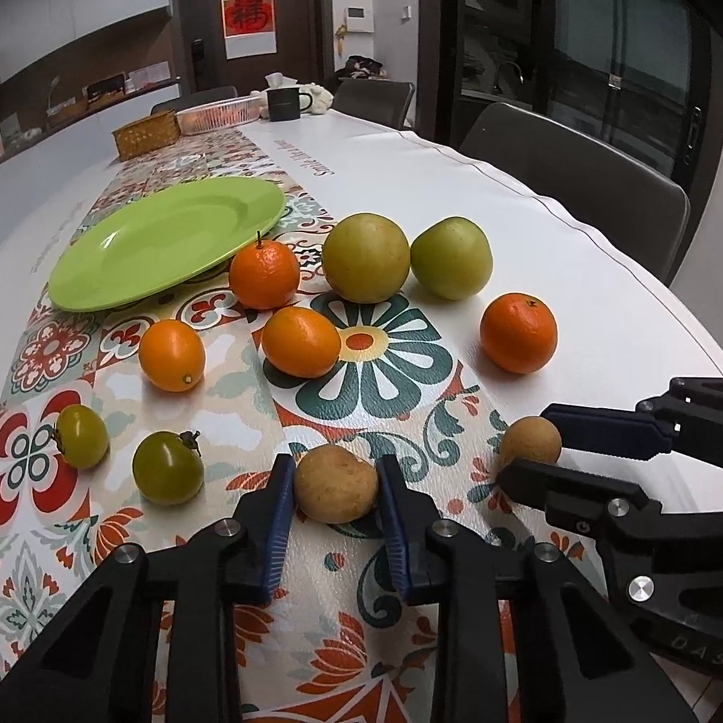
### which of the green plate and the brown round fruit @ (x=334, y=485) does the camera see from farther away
The green plate.

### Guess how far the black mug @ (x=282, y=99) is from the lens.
651 millimetres.

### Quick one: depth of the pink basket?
661 millimetres.

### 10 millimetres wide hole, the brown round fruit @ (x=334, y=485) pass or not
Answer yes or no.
No.

